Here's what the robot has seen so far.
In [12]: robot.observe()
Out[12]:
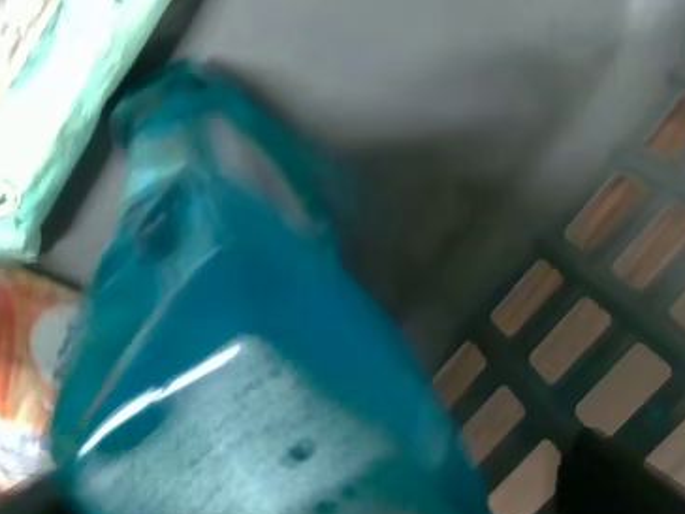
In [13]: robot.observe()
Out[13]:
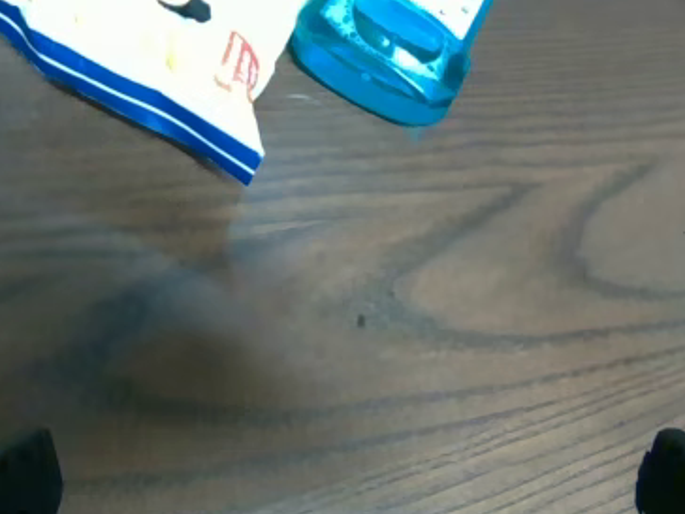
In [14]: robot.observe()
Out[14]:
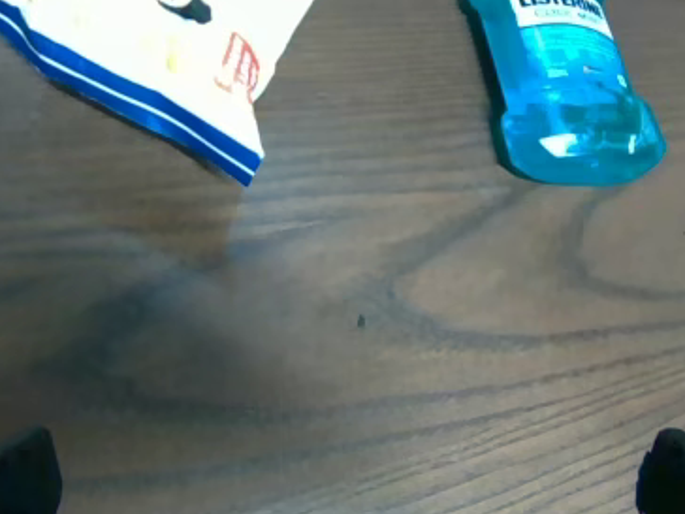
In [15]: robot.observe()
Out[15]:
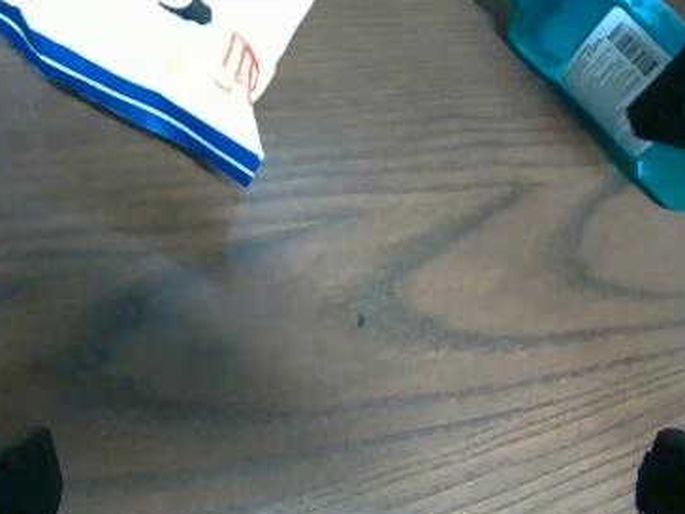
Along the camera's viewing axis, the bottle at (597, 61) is 282 millimetres out.
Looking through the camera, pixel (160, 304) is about 220 millimetres away.
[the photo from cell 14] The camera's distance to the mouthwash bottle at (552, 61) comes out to 269 millimetres.
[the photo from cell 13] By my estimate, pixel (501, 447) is 236 millimetres from the camera.
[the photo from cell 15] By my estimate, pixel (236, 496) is 203 millimetres from the camera.
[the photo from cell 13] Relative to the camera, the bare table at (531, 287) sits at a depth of 268 millimetres.
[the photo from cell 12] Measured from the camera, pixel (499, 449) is 180 millimetres away.
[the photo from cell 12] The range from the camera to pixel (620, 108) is 190 millimetres.
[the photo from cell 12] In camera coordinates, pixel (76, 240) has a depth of 174 millimetres.
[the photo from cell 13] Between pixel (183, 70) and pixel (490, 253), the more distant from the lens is pixel (490, 253).
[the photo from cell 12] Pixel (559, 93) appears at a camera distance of 188 millimetres.
